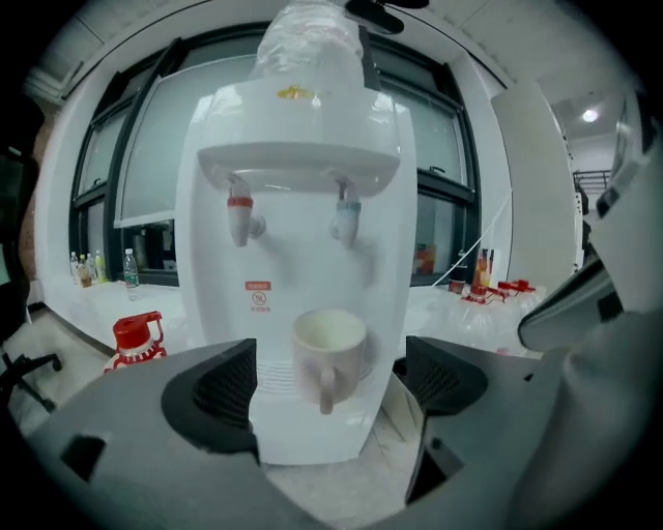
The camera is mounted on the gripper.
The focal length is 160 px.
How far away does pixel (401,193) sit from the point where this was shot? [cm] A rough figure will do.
About 17 cm

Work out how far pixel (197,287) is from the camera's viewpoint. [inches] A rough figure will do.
About 6 in

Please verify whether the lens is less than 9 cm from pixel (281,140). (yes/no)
No

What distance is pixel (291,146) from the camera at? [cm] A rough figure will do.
About 14 cm

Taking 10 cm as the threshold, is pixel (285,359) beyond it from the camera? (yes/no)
Yes

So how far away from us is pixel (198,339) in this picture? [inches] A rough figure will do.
About 6 in

